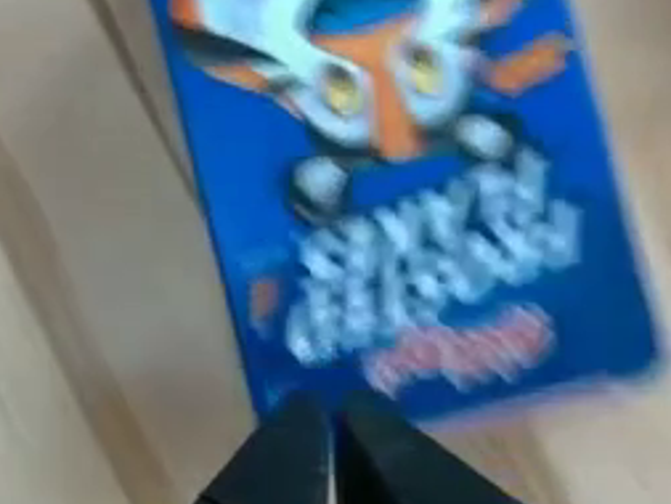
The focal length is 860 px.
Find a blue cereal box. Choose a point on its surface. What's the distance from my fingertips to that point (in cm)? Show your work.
Where the fingertips would meet: pixel (345, 437), depth ≈ 10.9 cm
Blue cereal box: pixel (393, 126), depth ≈ 15.0 cm
Ahead = object depth − fingertip depth = 15.0 − 10.9 = 4.1 cm
Right of the fingertips ≈ 1.2 cm
Down from the fingertips ≈ -4.7 cm
Straight-line distance = √(ahead² + right² + down²) = √(4.1² + 1.2² + (-4.7)²) = 6.4 cm
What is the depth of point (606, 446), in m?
0.187
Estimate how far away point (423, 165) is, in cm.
15.0
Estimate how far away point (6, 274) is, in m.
0.194
